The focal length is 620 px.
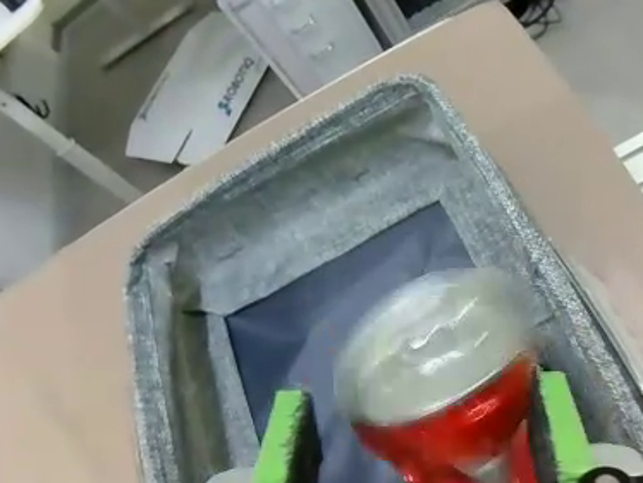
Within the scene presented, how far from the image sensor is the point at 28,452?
45.4cm

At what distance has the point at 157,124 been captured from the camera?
6.882ft

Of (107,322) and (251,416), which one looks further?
(107,322)

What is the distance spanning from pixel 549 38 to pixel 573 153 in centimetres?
126.6

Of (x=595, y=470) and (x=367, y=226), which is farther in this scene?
(x=367, y=226)

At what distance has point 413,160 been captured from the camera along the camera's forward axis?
371 millimetres

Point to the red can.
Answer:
(454, 432)

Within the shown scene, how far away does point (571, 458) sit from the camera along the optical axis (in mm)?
109

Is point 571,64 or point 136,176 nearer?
point 571,64

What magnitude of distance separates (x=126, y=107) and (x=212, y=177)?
1.988 m

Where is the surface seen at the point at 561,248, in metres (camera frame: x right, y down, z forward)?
(0.135, 0.004, 0.332)

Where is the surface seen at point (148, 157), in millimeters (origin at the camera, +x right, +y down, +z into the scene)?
(-583, -286, 2036)

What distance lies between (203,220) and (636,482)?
31.5 cm

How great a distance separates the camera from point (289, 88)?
6.145ft

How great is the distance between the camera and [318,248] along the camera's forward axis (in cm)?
39.3

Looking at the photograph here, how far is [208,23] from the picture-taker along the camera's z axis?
87.77 inches

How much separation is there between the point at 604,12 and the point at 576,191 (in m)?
1.336

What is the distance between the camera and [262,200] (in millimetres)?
379
